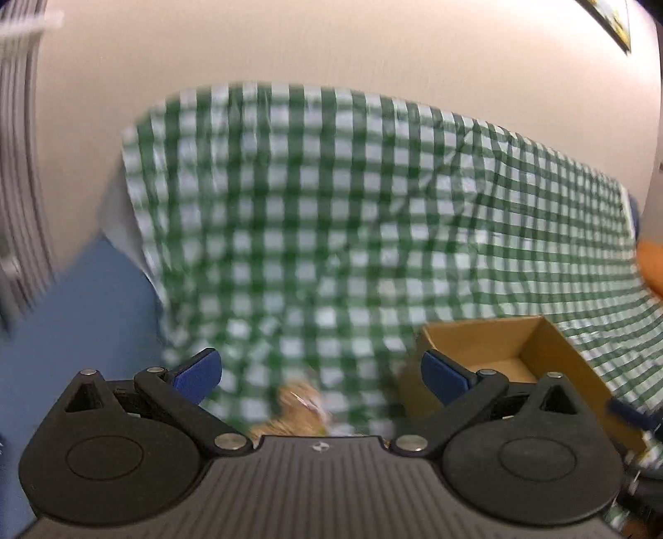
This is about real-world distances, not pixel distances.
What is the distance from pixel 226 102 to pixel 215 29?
241mm

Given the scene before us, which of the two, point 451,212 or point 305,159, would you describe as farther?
point 451,212

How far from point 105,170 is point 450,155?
824 mm

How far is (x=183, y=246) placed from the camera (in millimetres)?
466

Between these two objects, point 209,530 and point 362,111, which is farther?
point 362,111

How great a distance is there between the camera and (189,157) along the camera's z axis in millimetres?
465

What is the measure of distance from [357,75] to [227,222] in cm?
45.2

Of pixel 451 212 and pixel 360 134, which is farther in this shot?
pixel 451 212

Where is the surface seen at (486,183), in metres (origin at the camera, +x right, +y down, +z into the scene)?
(0.377, -0.215, 0.616)

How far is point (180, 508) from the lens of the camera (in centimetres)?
3.7

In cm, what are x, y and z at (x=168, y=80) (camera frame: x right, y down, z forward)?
(-35.2, -44.8, 53.1)

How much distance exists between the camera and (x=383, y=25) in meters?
0.54

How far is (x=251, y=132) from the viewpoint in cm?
49.7

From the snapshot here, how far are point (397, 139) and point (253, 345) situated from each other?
476mm

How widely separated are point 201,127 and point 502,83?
802 mm

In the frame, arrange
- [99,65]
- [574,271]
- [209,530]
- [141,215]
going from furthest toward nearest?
[574,271] → [99,65] → [141,215] → [209,530]

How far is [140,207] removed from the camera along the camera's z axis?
0.41m

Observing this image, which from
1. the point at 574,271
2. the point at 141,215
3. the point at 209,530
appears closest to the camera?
the point at 209,530

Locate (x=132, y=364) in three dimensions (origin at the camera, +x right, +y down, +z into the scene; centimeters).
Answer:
(-23.5, 10.8, 31.9)

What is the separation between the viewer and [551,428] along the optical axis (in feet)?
0.17

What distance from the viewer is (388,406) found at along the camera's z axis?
0.43m

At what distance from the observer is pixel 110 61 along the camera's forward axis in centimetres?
46.5

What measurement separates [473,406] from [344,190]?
53.8 cm
